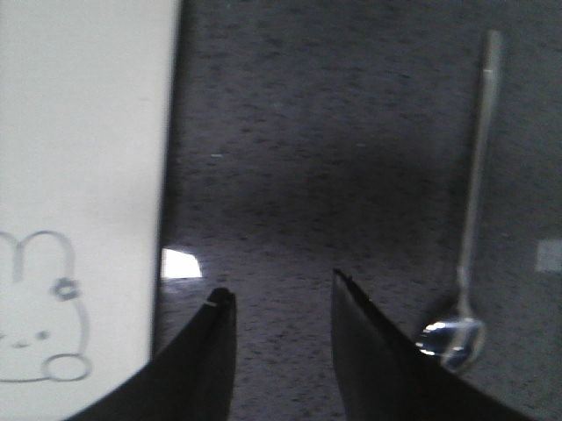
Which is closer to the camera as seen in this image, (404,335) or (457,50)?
(404,335)

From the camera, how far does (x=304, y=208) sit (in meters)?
0.21

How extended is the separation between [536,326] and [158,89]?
0.23 metres

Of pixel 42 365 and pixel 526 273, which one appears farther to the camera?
pixel 526 273

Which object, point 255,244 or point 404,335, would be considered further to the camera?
point 255,244

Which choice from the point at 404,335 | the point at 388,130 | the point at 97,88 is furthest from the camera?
the point at 388,130

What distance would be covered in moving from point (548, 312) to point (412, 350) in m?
0.20

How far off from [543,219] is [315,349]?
0.14m

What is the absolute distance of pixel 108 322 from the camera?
20.5 cm

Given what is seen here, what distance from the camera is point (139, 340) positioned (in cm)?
20.5

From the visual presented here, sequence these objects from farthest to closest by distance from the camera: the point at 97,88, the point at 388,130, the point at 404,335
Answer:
the point at 388,130, the point at 97,88, the point at 404,335

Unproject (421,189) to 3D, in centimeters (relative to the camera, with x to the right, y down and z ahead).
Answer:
(7.3, -0.6, 22.0)

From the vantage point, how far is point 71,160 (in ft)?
0.64

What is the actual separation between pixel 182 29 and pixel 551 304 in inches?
9.32

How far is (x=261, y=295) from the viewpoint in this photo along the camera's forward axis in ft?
0.71

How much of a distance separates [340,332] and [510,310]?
0.559 ft

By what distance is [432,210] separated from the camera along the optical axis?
0.22 metres

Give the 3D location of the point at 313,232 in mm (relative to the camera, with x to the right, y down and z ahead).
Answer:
(17, 16, 215)

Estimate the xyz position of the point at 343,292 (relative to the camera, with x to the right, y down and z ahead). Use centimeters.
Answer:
(1.6, 2.3, 10.7)

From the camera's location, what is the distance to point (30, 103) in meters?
0.19

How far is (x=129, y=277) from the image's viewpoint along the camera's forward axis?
0.668 feet

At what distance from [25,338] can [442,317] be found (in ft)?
0.67

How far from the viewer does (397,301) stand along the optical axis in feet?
0.74
